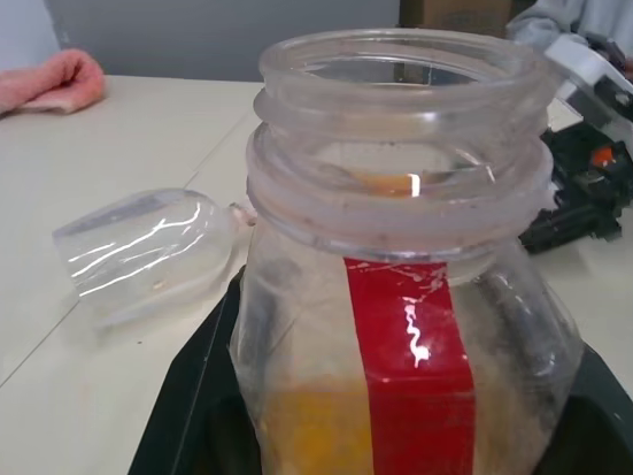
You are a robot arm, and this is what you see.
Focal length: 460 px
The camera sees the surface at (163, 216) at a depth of 25.1 cm.
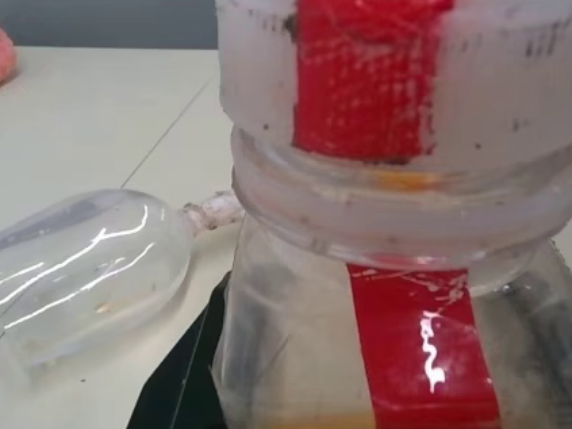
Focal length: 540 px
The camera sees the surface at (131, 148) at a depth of 43.1 cm.
